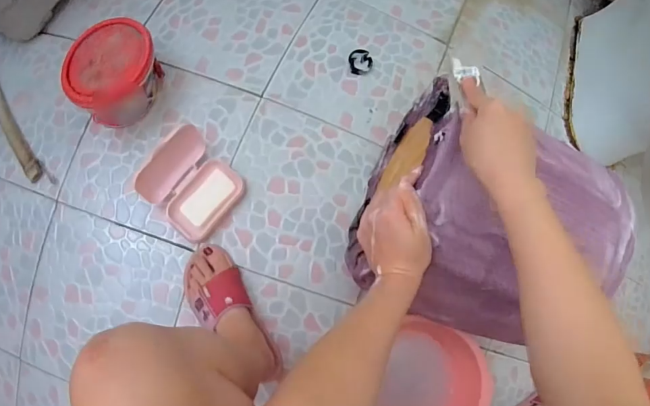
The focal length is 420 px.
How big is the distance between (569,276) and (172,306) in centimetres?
59.2

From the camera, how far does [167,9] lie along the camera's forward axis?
71.0 centimetres

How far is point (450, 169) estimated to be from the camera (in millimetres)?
443

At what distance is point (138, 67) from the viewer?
0.578 metres

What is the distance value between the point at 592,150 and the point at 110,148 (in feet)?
3.469

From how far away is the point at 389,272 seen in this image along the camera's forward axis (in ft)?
1.430

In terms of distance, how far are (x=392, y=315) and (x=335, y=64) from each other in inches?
21.40

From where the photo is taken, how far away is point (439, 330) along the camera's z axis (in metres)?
0.673

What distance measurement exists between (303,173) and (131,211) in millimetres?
308

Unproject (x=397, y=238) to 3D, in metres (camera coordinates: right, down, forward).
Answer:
(0.075, 0.037, 0.429)

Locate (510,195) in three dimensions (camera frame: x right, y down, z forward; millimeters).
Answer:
(148, -10, 315)

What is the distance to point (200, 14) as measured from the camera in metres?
0.730

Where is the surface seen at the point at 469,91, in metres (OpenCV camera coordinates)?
(0.149, -0.125, 0.421)

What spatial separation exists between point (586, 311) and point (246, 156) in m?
0.591

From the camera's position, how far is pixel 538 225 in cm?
29.2

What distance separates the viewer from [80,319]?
60.5 cm

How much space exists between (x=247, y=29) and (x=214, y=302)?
0.501m

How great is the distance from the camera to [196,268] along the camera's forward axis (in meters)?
0.645
